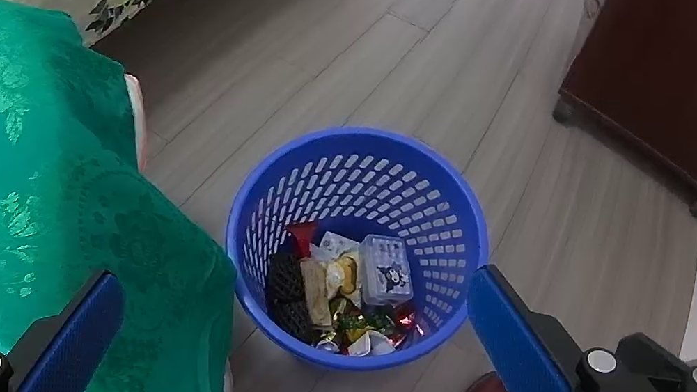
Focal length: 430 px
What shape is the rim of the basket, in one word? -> Round
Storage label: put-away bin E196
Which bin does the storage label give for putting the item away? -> Bin E196
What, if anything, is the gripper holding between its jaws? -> The gripper isn't holding anything.
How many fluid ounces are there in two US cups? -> There are 16 US fluid ounces in two US cups.
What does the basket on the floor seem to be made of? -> Blue plastic
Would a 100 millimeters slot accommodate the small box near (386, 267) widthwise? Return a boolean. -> true
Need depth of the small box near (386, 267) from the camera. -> Depth: 544 millimeters.
